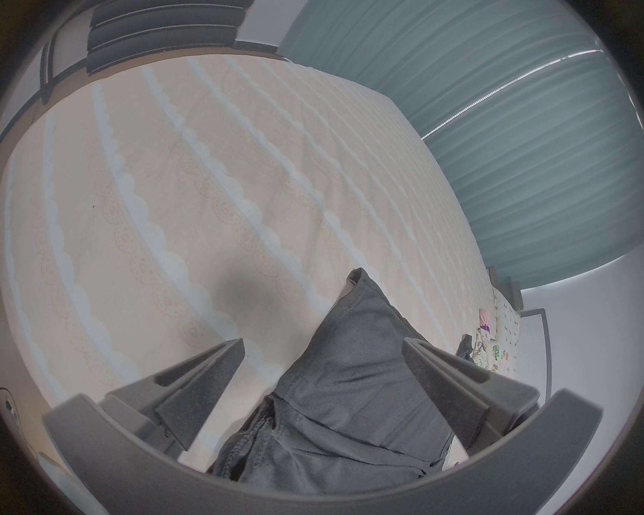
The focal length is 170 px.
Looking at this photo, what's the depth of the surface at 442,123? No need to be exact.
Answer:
It's about 88 centimetres away.
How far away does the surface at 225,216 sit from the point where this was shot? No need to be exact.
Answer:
That's 13 centimetres.
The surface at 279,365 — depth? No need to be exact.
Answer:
It's roughly 13 centimetres from the lens.
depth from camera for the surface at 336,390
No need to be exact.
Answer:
It's roughly 14 centimetres from the lens.
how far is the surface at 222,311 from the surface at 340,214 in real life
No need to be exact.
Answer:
Roughly 17 centimetres in a straight line.
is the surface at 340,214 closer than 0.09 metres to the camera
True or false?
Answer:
false
